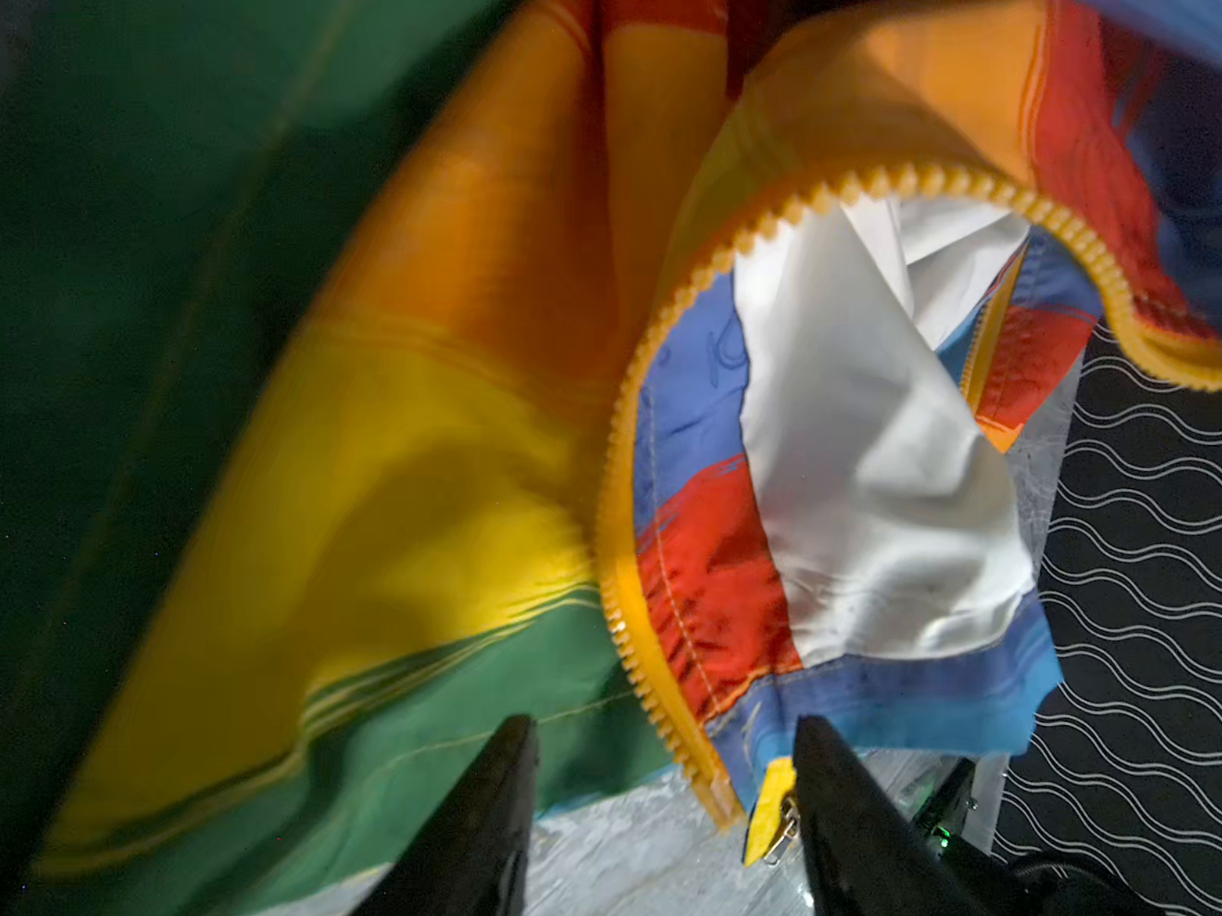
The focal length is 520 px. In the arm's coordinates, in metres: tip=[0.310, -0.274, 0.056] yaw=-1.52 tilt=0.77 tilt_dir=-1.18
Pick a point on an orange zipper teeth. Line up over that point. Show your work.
Orange zipper teeth: at (621, 601)
Going straight down, the gripper lands at: (550, 645)
Gap right in the image ≈ 0.008 m
Gap up in the image ≈ 0.015 m
Image right, in the arm's axes = (cos(yaw), sin(yaw)) = (cos(-1.52), sin(-1.52)) = (0.051, -0.999)
Image up, in the arm's axes = (-sin(yaw), cos(yaw)) = (0.999, 0.051)
Move = gap right · image right + gap up · image up = 0.008 · (0.051, -0.999) + 0.015 · (0.999, 0.051) = (0.015, -0.007) m
New position = tip + move = (0.310, -0.274) + (0.015, -0.007) = (0.325, -0.281) m
Length of the move = √(0.015² + (-0.007)²) = 0.017 m
Lined up before moving (within 0.02 m)? 0.017 < 0.02, so yes
